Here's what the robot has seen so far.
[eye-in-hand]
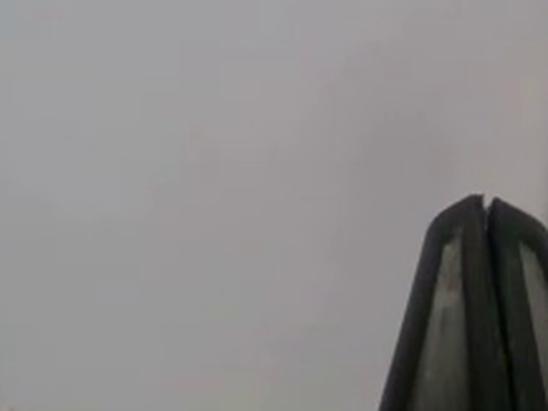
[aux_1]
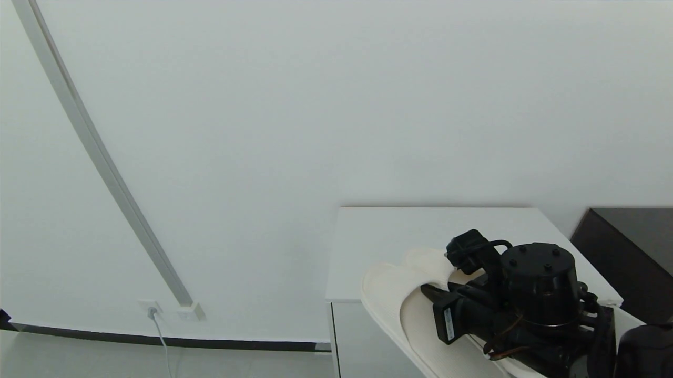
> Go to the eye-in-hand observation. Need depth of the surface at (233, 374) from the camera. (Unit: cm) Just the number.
82.0
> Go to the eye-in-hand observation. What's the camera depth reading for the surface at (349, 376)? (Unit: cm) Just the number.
82.1
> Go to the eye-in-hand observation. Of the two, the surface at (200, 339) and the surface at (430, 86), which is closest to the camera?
surface at (430, 86)
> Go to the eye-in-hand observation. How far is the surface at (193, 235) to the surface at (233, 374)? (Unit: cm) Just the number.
17.3
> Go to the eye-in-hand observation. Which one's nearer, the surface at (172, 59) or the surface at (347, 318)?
surface at (172, 59)
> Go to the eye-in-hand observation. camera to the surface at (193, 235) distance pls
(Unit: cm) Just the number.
72.1
